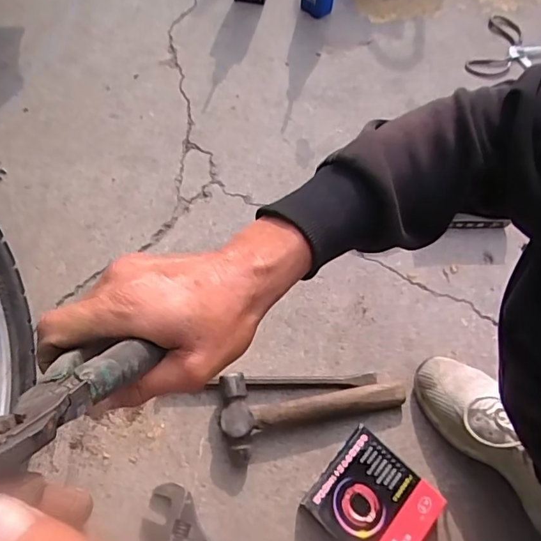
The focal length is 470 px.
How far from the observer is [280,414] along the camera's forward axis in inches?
25.38

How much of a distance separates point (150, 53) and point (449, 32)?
0.685 meters

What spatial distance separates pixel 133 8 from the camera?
109.3 centimetres

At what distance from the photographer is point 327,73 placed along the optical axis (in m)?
0.978

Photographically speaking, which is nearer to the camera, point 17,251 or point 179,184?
point 17,251

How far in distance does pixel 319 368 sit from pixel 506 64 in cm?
80.2

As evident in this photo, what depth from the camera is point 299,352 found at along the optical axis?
2.349 ft

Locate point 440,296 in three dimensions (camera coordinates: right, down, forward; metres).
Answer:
(0.265, 0.038, 0.778)

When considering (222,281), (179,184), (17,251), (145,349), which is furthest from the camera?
(179,184)

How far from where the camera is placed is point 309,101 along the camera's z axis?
3.086ft

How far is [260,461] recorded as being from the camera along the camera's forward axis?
2.112 feet

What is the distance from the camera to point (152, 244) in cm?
76.7

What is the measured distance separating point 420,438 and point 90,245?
1.877ft

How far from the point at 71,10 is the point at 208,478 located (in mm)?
1052

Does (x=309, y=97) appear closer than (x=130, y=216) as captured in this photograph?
No

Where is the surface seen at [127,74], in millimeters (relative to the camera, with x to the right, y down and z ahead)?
(-305, -418, 957)

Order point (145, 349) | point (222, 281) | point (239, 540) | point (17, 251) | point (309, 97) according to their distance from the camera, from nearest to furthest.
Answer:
point (145, 349)
point (222, 281)
point (239, 540)
point (17, 251)
point (309, 97)

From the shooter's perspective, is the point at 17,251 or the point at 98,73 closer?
the point at 17,251

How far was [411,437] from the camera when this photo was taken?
0.674 metres

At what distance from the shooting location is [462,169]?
0.339 meters

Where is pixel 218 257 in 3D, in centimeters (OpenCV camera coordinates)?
(-3.2, -0.9, 29.0)

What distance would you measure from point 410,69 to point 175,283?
93.0 cm

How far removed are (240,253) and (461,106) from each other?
191mm
